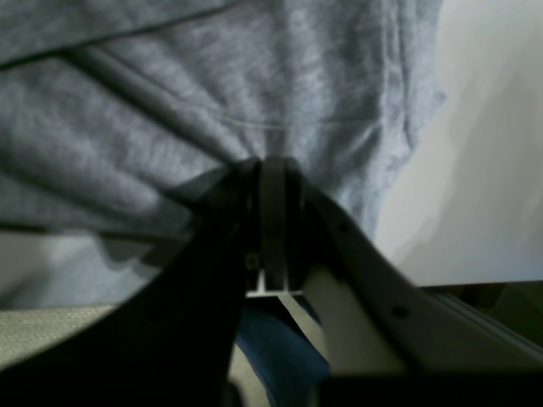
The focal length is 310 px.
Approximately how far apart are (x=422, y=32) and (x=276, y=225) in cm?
9.9

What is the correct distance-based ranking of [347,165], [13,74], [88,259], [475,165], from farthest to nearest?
[475,165], [347,165], [88,259], [13,74]

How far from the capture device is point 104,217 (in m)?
0.094

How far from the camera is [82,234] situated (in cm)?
9.3

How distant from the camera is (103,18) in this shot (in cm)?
7.5

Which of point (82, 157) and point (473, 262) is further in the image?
point (473, 262)

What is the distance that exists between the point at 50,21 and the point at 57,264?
2.53 inches

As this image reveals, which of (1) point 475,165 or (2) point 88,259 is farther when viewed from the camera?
(1) point 475,165

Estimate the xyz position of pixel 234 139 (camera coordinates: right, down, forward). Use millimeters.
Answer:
(-12, -21, 103)

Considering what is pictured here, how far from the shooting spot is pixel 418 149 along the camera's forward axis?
149 mm

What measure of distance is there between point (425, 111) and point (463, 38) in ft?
0.112

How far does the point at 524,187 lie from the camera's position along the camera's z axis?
0.227m

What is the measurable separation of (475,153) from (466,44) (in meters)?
0.065

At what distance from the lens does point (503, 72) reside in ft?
0.517

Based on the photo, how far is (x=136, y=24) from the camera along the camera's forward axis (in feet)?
0.256

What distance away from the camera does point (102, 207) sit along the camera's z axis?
0.301 feet

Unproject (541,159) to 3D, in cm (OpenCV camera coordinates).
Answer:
(20.0, -3.3, 22.1)

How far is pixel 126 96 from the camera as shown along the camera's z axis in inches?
3.25

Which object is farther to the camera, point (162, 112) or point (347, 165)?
point (347, 165)

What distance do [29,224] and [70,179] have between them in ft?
0.055

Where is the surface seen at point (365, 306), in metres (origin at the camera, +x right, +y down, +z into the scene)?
(0.018, 0.020, 0.060)

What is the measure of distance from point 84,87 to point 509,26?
186mm

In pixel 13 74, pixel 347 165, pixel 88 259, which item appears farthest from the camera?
pixel 347 165
